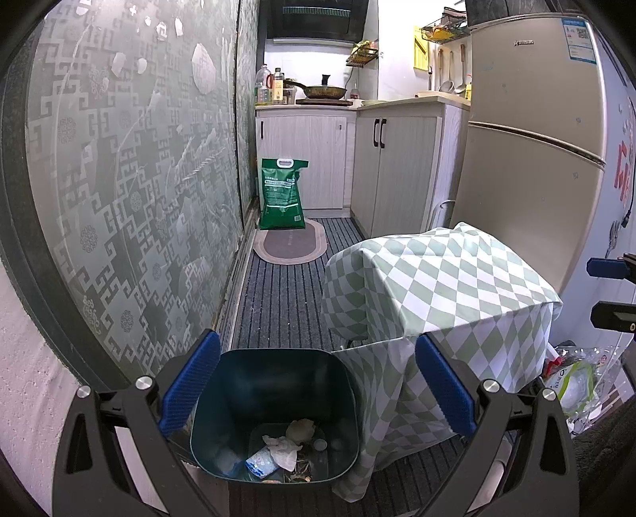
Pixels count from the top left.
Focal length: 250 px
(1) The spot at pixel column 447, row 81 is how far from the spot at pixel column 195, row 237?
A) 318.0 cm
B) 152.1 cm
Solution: B
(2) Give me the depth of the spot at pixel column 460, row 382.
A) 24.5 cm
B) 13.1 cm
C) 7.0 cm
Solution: C
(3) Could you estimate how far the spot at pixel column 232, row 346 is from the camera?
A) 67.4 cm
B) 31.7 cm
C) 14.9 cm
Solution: A
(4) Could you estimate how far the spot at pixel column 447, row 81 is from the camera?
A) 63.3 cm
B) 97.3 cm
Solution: B
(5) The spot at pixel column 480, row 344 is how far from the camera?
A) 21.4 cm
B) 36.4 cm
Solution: A
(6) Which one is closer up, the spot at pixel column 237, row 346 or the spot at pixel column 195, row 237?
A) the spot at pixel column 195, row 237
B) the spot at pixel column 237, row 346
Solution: A
